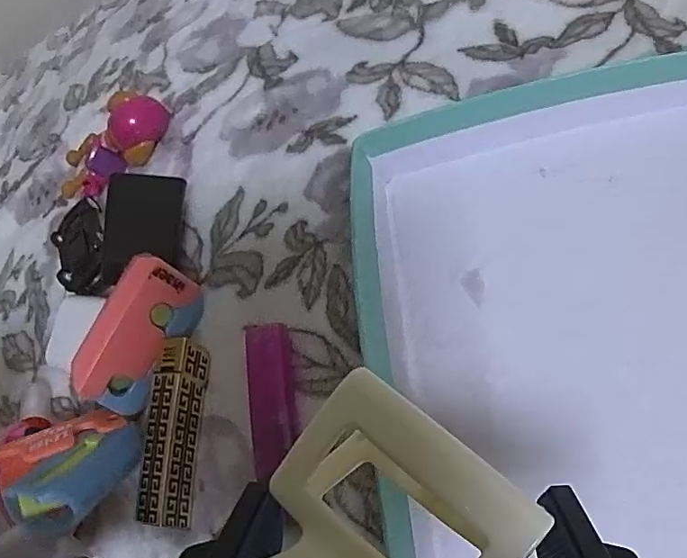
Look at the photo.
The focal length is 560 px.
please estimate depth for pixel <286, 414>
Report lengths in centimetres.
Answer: It's 20.8 cm away.
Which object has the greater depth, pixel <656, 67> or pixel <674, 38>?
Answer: My answer is pixel <674, 38>.
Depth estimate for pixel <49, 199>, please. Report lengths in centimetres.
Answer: I'd estimate 37.3 cm.
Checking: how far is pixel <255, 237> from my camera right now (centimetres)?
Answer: Somewhere near 26.5 cm.
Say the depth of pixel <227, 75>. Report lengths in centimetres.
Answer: It's roughly 33.5 cm from the lens.
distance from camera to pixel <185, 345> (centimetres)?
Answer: I'd estimate 23.2 cm.
